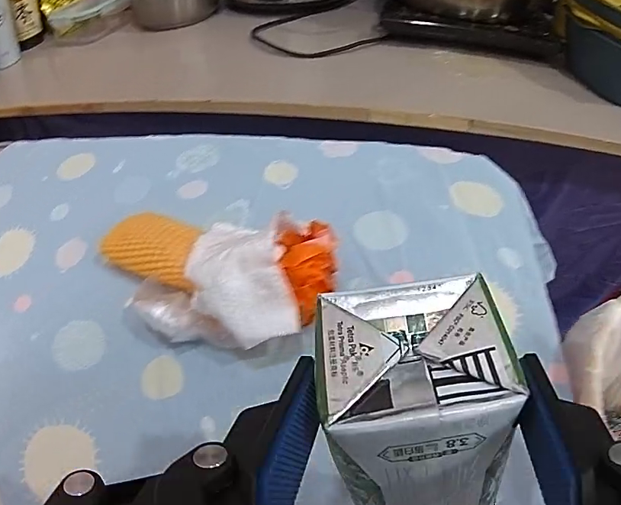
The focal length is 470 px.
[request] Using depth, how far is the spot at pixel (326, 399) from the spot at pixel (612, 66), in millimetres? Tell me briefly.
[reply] Somewhere around 607 mm.
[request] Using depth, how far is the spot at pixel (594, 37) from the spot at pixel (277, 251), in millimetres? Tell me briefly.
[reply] Somewhere around 508 mm.
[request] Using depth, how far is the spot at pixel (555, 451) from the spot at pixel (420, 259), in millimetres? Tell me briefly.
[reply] Somewhere around 305 mm.
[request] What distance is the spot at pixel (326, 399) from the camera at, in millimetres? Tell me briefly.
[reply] Depth: 102 mm.
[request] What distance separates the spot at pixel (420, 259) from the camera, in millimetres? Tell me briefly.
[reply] Its depth is about 373 mm.
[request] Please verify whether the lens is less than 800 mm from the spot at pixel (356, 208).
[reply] Yep.
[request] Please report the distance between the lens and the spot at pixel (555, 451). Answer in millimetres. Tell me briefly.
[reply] 74 mm, roughly.
